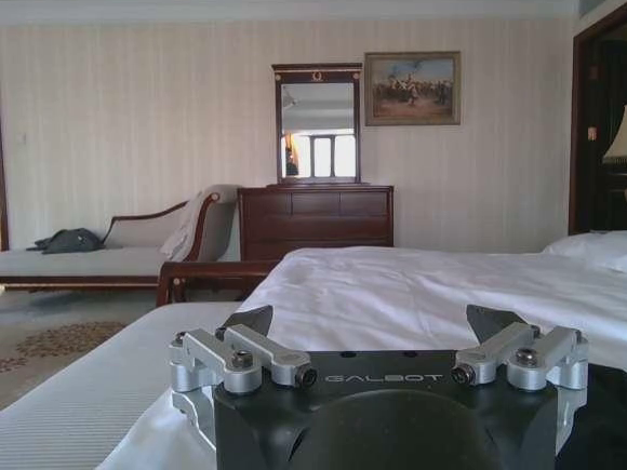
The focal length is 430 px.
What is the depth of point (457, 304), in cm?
95.3
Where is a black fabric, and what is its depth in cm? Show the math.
Position in the image: (76, 240)
Edges: (34, 243), (99, 239)
Apparent size = √((99 − 34)² + (243 − 239)²) = 65 px
Physical size ≈ 52.3 cm
Distance from the camera = focal length × physical size / apparent size = 430 × 52.3 / 65 = 346.0 cm
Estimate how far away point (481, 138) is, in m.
3.64
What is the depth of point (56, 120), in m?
3.60
